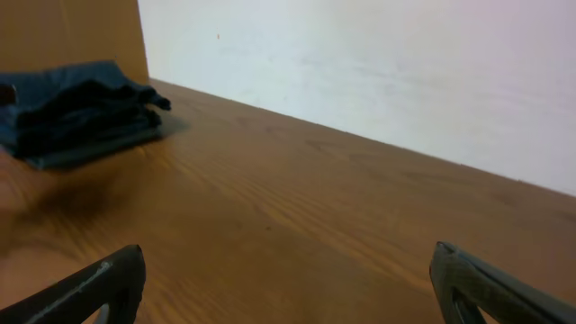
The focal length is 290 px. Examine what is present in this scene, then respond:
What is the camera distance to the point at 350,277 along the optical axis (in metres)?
0.31

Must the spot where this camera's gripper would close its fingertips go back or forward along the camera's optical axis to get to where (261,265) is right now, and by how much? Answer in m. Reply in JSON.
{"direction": "forward", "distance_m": 0.226}

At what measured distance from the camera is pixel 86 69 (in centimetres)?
60.7

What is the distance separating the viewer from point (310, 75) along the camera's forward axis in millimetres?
673

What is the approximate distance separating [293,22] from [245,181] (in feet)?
1.30

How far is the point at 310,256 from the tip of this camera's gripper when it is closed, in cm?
25.3

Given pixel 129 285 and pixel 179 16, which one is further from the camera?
pixel 179 16

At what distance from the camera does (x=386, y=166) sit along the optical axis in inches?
21.11

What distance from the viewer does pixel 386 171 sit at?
51.9 centimetres

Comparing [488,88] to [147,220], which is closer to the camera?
[147,220]

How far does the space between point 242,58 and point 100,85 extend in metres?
0.38

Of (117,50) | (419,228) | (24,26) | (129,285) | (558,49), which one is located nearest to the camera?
(129,285)

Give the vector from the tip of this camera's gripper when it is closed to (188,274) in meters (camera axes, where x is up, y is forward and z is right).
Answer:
(-0.084, 0.208, -0.101)

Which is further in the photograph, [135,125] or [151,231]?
[135,125]

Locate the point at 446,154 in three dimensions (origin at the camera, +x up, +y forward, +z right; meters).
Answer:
(0.012, 0.565, 0.314)

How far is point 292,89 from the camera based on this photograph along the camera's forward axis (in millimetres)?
713

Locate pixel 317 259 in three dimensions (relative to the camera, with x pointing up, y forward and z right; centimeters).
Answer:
(-11.2, 33.1, 3.6)

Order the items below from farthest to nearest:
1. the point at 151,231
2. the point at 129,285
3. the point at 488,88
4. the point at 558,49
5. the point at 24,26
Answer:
the point at 24,26 → the point at 488,88 → the point at 558,49 → the point at 151,231 → the point at 129,285

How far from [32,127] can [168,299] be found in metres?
0.34

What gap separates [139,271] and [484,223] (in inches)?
17.84

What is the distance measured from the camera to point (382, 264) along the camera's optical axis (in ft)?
1.08

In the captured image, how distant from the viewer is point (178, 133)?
2.016ft

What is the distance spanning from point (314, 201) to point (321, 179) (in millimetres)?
65

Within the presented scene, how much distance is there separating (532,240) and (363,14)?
0.46 metres

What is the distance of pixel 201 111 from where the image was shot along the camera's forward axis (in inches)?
29.42

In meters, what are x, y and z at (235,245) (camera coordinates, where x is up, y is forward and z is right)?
(-0.100, 0.344, -0.059)

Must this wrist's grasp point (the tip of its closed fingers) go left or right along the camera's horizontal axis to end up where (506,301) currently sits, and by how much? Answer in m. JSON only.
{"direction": "right", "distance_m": 0.049}
